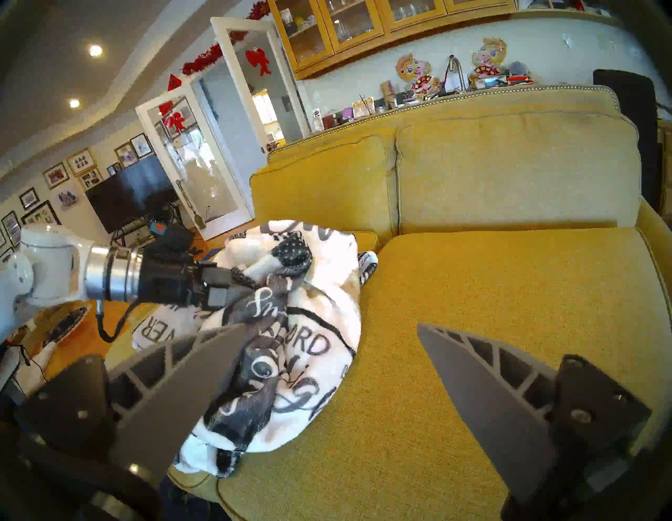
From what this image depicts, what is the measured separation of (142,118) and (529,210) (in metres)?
4.020

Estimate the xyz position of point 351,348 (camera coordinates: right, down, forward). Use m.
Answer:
(0.028, 0.123, 0.341)

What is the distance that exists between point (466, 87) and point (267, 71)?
1682 millimetres

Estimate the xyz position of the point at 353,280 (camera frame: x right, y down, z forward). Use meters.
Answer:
(0.035, 0.036, 0.407)

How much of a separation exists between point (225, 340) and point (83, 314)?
177.53 inches

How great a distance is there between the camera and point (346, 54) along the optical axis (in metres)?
1.758

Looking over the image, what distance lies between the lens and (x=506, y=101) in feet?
2.165

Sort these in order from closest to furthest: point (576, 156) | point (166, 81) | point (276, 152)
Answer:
point (576, 156) < point (276, 152) < point (166, 81)

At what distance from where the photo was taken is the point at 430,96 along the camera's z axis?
185.2cm

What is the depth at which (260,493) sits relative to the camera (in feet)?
0.768

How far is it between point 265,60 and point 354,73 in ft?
2.646

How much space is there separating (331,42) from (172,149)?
106.36 inches

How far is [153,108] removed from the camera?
2.850 meters

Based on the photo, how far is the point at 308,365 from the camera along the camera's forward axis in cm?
31.9

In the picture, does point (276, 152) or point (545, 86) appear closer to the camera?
point (545, 86)

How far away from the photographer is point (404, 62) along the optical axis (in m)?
1.837

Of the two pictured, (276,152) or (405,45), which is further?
(405,45)

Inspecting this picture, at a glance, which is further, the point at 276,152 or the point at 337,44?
the point at 337,44

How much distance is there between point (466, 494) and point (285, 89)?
2.842 metres

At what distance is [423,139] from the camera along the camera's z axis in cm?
65.9

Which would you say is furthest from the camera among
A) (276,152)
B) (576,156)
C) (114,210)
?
(114,210)

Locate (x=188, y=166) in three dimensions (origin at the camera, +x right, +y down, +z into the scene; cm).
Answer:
(-202.7, -130.4, 343.1)

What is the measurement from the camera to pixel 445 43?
1.621m
